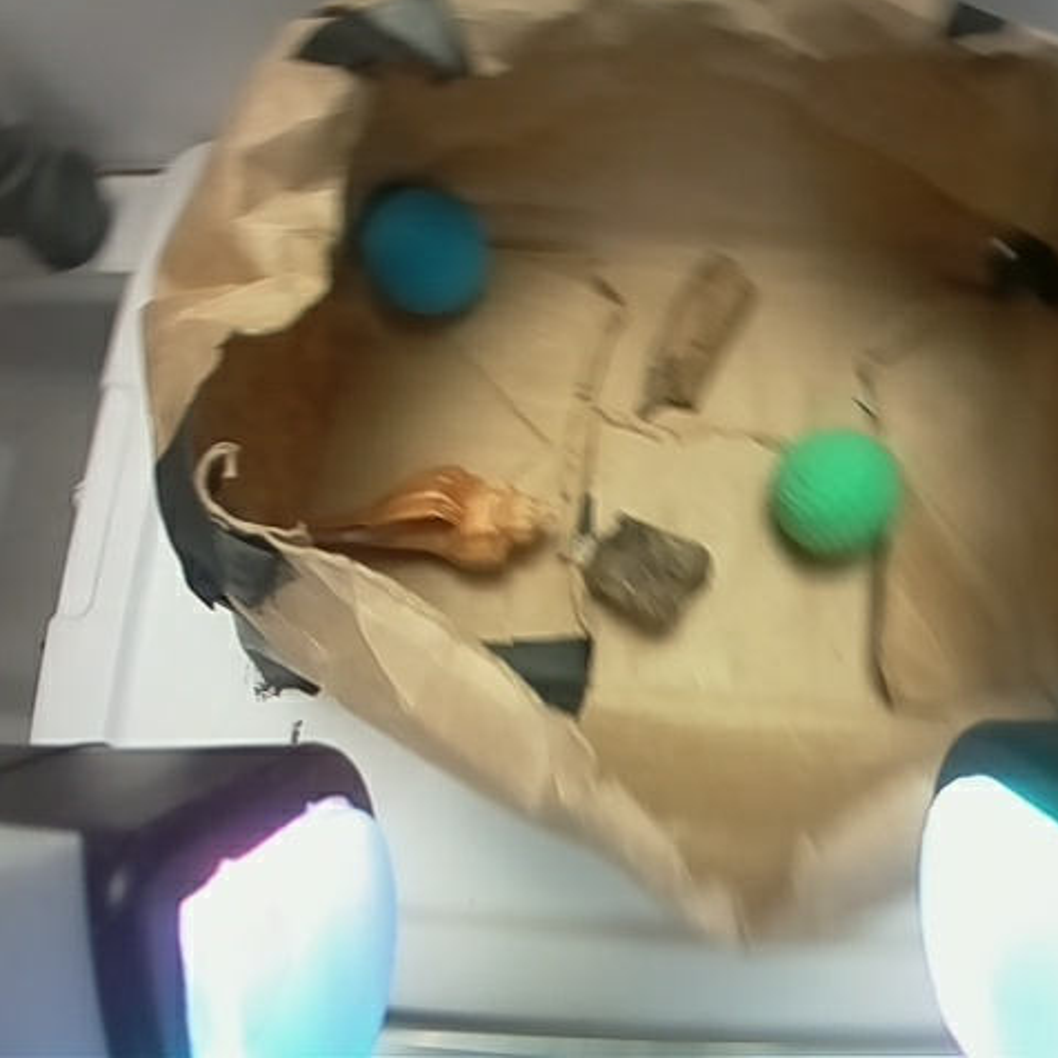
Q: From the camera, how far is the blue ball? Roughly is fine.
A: ~0.23 metres.
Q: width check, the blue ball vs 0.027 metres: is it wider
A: Yep.
